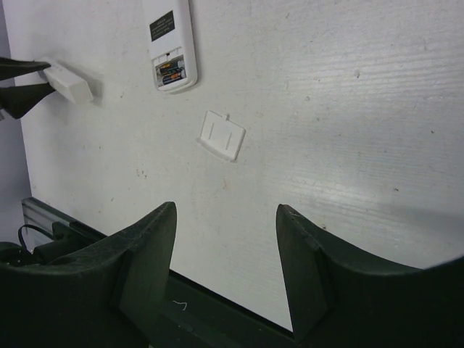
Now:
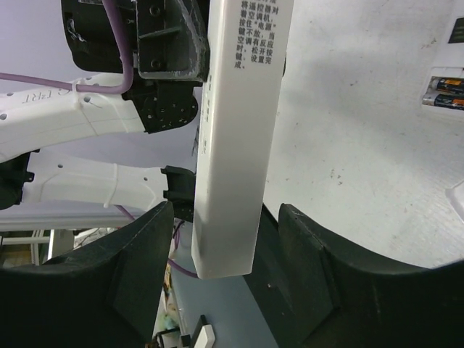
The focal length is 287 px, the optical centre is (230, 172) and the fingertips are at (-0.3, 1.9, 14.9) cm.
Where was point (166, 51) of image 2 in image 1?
out of view
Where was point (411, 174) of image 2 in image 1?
[179, 141]
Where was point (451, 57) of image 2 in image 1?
[157, 49]
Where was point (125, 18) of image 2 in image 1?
out of view
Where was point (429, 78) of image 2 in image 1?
[155, 69]
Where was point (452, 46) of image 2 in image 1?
[154, 42]
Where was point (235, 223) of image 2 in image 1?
out of view
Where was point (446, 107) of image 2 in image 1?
[170, 83]
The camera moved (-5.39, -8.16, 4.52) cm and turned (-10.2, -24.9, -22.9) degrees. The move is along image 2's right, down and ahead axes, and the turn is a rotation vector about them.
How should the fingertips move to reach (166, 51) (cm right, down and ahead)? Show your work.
Same point in image 1: out of view, so can't triangulate
Estimated depth ≈ 16.8 cm
Right of the camera = (x - centre x) * depth / focal length = (166 - 230) * 16.8 / 287 = -3.7 cm
Down from the camera = (y - centre y) * depth / focal length = (51 - 172) * 16.8 / 287 = -7.1 cm
Offset = (right, down, depth) - fingertips = (-3.7, -7.1, 16.8) - (-0.3, 1.9, 14.9) = (-3.4, -9.0, 1.9) cm
Is that point where the fingertips would close? no
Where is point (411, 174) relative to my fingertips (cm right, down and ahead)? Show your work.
Same point in image 1: (179, 141)
Lens distortion: small
Without the rotation = (179, 141) rotated by (10.2, 24.9, 22.9) degrees = (332, 94)
Disparity in y = 94 - 174 = -80 px
Pixels from centre = 94 - 172 = -78 px
Depth = (focal length * move down - pixels from centre * move ahead) / disparity = (287 * (-8.16) - (-78) * 4.52) / (-80) = (-2341.92 - (-352.56)) / (-80) = -1989.36 / (-80) = 24.9 cm
Right of the camera ≈ 15.9 cm
Down from the camera ≈ 0.1 cm
Offset = (right, down, depth) - fingertips = (15.9, 0.1, 24.9) - (-0.3, 1.9, 14.9) = (16.2, -1.8, 10.0) cm
Is that point where the fingertips would close? no
